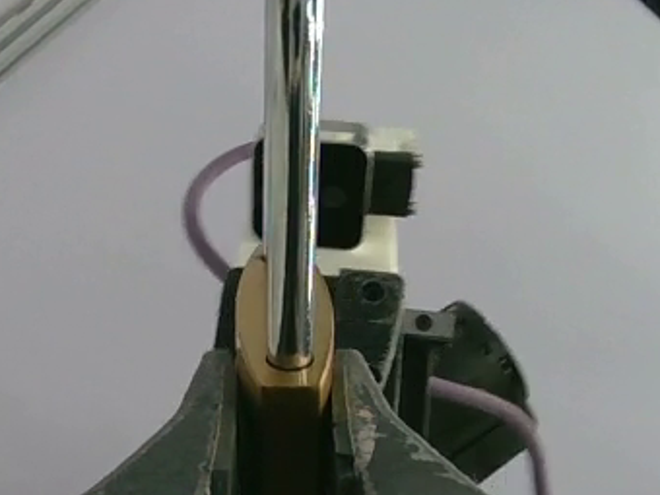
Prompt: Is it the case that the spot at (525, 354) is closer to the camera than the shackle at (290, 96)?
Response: no

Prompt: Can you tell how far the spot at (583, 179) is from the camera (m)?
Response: Close to 0.782 meters.

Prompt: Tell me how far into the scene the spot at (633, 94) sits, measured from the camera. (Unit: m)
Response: About 0.802 meters.

